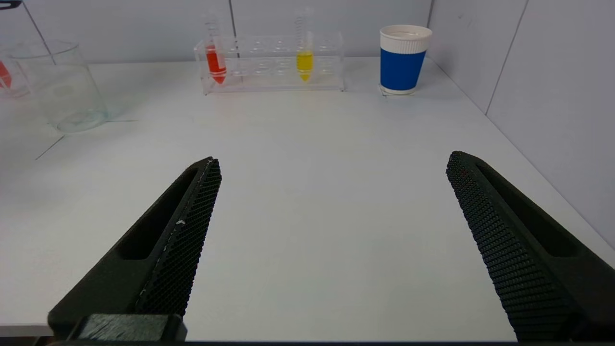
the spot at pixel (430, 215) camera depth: 29.3cm
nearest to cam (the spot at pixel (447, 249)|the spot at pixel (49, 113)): the spot at pixel (447, 249)
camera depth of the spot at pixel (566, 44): 30.3cm
